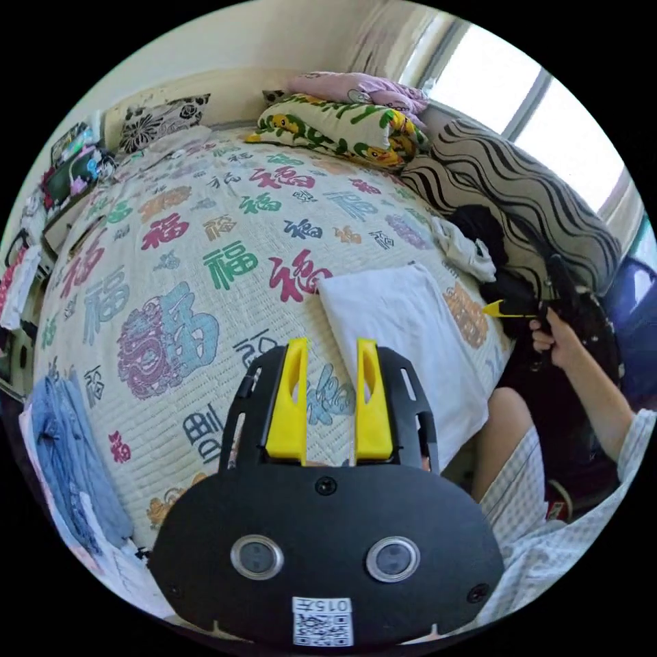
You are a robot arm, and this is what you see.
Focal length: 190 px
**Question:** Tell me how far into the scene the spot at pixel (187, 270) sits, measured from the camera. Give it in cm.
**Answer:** 28.8 cm

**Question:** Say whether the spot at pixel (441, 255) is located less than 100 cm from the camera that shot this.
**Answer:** yes

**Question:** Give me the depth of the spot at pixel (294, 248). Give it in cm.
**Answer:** 36.4 cm

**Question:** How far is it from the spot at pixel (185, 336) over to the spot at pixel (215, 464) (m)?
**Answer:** 0.190 m

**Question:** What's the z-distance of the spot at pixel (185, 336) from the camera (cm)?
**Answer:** 24.4 cm

